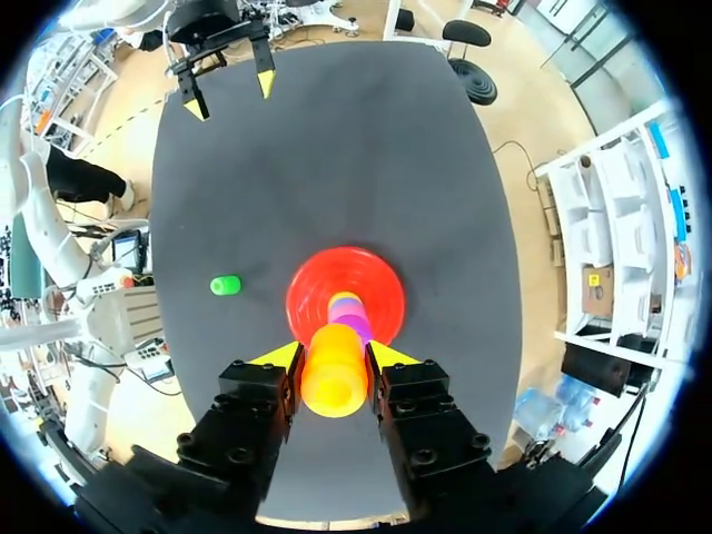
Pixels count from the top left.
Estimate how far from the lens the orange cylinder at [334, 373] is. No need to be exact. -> The orange cylinder at [334, 373] sits about 85mm away.
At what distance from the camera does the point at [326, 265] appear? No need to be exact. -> About 323mm.
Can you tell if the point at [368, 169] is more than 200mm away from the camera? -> yes
